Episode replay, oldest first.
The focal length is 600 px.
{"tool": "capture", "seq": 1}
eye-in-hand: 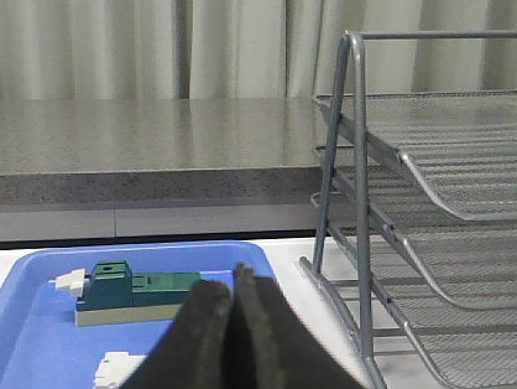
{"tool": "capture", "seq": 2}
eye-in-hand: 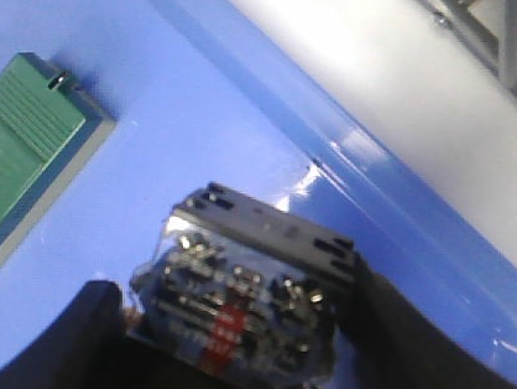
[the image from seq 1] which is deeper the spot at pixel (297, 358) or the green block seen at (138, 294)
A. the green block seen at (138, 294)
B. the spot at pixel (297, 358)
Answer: A. the green block seen at (138, 294)
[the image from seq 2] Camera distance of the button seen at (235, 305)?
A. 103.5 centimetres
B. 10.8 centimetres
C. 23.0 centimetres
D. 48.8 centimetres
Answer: B. 10.8 centimetres
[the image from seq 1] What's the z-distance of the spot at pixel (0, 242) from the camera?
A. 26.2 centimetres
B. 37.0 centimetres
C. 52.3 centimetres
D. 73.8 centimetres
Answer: D. 73.8 centimetres
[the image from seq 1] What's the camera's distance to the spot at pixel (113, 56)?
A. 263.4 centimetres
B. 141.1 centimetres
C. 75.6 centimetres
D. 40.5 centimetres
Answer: B. 141.1 centimetres
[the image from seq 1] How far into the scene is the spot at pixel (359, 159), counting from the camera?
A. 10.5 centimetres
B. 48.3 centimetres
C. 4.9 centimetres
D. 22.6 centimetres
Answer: B. 48.3 centimetres
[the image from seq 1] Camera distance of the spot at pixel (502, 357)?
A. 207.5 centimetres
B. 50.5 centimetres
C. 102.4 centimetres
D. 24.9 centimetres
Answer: B. 50.5 centimetres
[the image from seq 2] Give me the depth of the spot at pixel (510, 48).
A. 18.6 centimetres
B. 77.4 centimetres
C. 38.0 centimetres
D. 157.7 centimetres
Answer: A. 18.6 centimetres
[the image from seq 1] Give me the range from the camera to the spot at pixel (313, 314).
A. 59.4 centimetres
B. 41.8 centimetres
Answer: A. 59.4 centimetres
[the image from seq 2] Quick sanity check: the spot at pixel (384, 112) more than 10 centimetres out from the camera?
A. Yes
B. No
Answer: A. Yes
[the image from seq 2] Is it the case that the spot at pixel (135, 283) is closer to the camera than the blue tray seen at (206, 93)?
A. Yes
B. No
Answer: A. Yes
